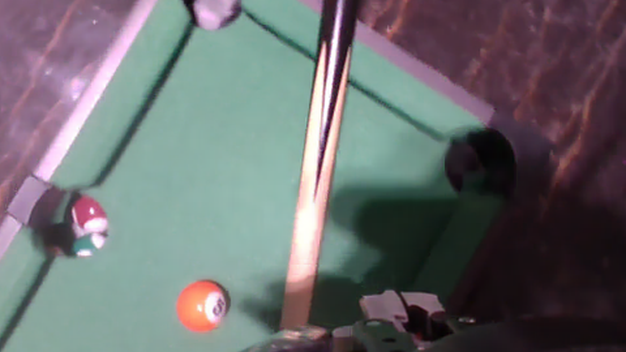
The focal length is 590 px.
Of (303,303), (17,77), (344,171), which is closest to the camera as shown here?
(303,303)

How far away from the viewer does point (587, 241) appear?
41.1 centimetres

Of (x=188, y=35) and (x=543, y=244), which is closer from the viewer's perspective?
(x=188, y=35)

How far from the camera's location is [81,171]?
304 millimetres

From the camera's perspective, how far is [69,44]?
14.56 inches

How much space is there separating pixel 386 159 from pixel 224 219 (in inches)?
3.84

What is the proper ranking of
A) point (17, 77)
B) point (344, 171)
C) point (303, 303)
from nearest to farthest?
point (303, 303) < point (344, 171) < point (17, 77)

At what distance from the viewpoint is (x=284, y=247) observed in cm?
32.9

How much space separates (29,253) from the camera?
0.30 m

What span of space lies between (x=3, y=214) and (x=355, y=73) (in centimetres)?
23.4

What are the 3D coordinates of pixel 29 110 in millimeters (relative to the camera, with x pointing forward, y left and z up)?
(367, 178, 41)

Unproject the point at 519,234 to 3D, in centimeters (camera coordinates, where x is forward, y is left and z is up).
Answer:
(40.5, -14.0, -3.9)

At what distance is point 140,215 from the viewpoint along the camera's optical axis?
321mm

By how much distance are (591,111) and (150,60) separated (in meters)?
0.29

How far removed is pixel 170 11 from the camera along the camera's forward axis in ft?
1.01

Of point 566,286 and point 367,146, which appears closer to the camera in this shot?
point 367,146

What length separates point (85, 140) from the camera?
0.994ft

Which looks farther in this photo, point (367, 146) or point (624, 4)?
point (624, 4)

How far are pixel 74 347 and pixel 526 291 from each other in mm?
287

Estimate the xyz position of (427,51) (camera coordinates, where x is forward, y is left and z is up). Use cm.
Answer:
(39.8, -7.6, 8.3)

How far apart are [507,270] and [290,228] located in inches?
6.53

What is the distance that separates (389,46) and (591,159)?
0.603ft

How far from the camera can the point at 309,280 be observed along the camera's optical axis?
1.027 ft
